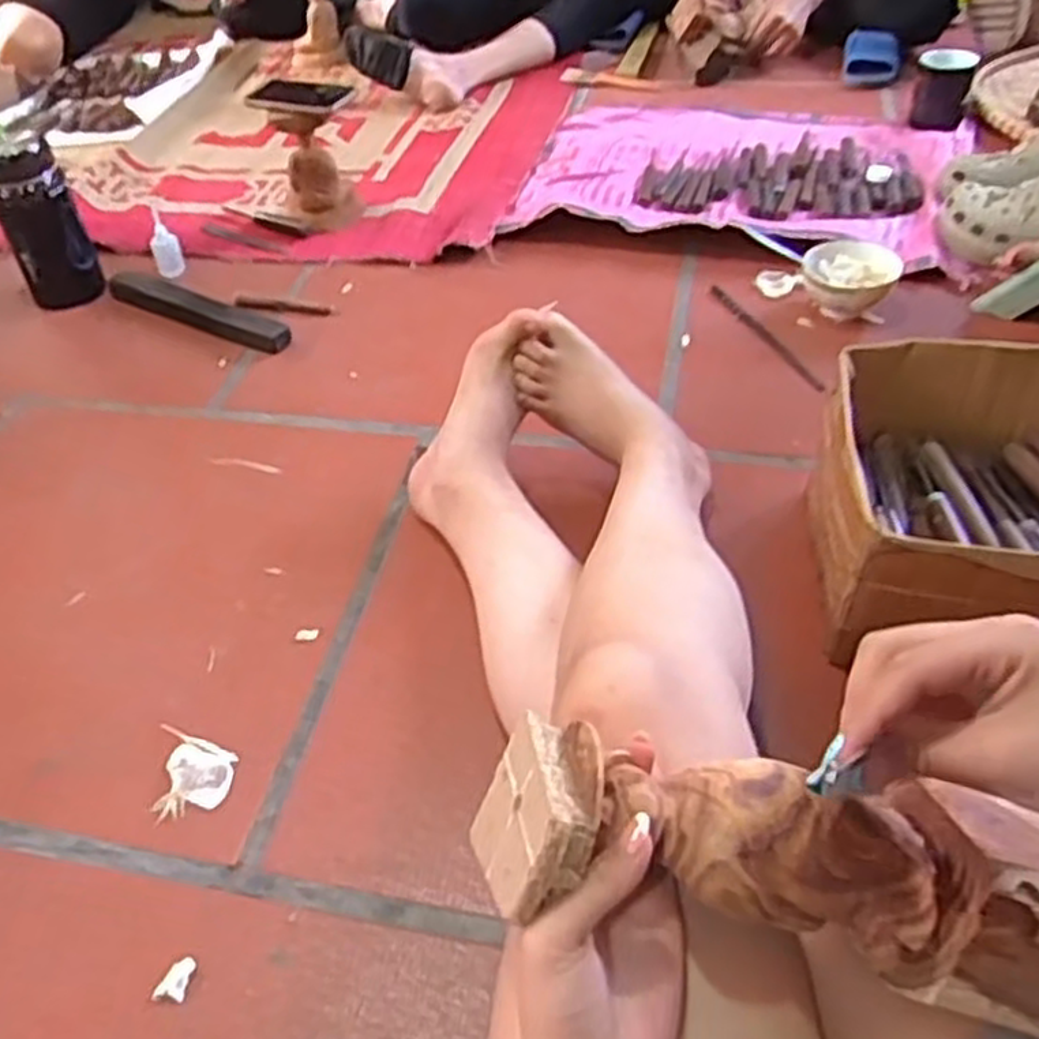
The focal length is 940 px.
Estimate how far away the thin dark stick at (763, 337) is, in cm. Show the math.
Edges: (711, 285), (825, 390)
True size ≈ 18.3 cm
Size in the image = sqrt((825 - 711)^2 + (390 - 285)^2) = 155 px
Depth = focal length * true size / size in the image = 940 * 18.3 / 155 = 111.0 cm
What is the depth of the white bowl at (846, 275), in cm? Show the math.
Edges: (800, 271), (904, 271)
True size ≈ 12.1 cm
Size in the image = 904 - 800 = 104 px
Depth = focal length * true size / size in the image = 940 * 12.1 / 104 = 109.4 cm
